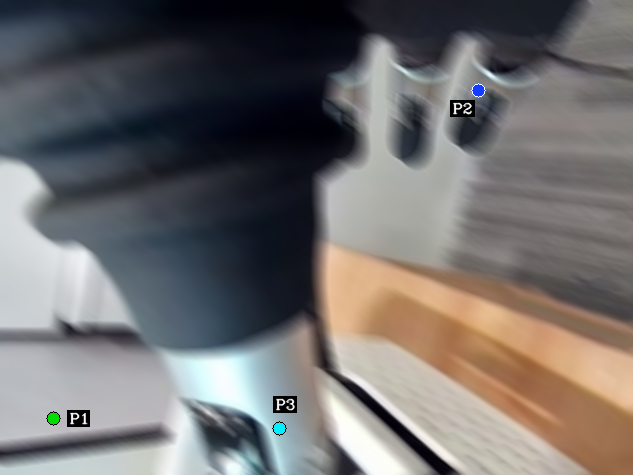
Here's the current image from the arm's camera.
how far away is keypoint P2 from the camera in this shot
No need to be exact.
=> approximately 6 inches
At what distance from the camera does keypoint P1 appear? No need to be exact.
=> approximately 12 inches
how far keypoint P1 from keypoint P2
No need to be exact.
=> approximately 14 inches
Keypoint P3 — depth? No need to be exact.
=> approximately 2 inches
